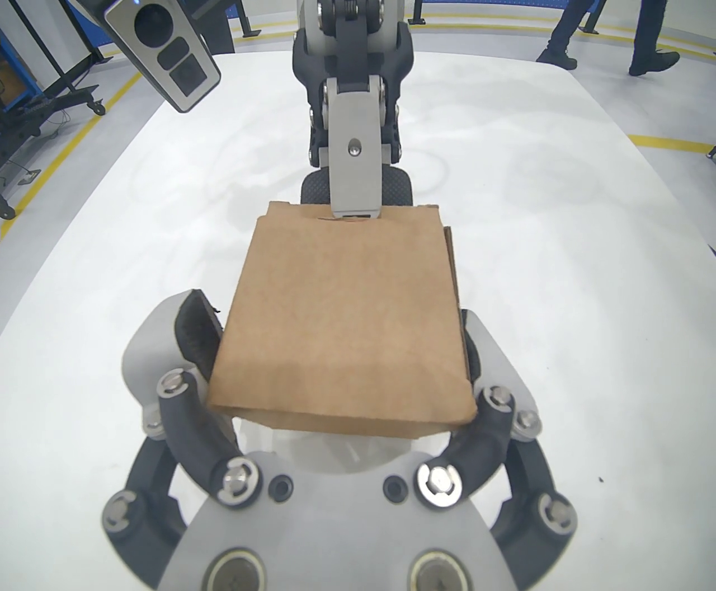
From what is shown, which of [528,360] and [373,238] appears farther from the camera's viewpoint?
[528,360]

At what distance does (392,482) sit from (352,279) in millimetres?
63

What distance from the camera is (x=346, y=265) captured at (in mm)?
102

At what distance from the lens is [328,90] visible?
0.101m

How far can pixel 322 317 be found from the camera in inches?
3.55

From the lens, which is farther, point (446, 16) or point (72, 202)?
point (446, 16)

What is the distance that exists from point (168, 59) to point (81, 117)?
268.7 cm

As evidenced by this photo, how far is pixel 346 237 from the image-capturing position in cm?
10.9

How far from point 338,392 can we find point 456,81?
44.9 cm

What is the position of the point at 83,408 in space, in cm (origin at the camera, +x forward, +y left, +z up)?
(15.4, 15.9, -6.6)

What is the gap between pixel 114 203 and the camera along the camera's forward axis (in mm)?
247

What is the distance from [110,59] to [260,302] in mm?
3965

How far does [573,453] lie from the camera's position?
0.136 metres

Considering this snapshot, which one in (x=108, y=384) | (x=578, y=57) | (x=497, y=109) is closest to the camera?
(x=108, y=384)

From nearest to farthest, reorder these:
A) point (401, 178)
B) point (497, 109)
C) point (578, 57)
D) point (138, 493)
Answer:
1. point (138, 493)
2. point (401, 178)
3. point (497, 109)
4. point (578, 57)

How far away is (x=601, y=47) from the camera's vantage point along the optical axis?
1.843m

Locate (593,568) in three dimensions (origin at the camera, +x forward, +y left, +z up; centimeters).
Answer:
(10.9, -12.1, -13.0)

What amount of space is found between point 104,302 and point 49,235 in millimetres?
1556

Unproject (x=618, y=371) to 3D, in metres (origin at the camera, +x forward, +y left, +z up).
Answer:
(0.157, -0.174, -0.045)

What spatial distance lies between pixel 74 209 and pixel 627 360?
190.1 centimetres

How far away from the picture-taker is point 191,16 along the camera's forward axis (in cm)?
11.5

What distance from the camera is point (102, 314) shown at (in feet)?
0.615
